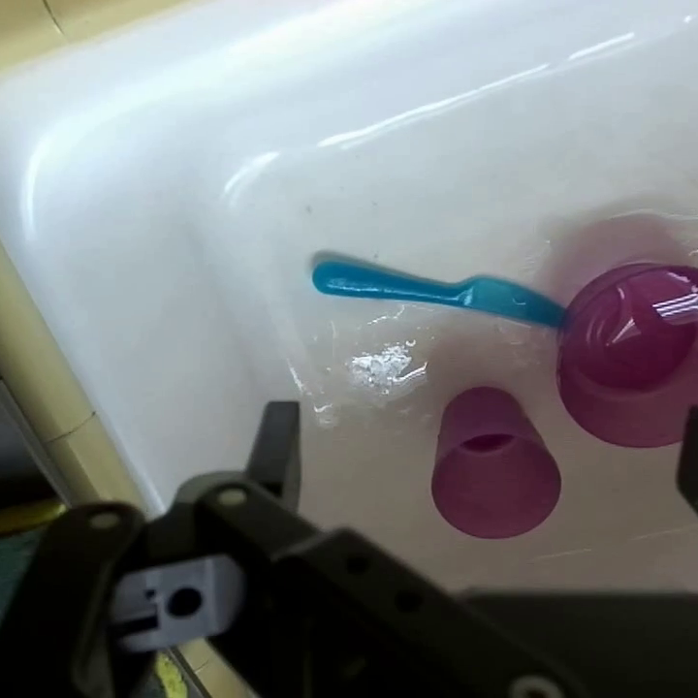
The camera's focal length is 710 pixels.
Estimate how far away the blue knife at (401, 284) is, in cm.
46.0
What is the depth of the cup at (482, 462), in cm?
46.4
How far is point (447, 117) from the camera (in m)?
0.413
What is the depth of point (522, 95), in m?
0.406
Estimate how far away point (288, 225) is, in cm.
44.4
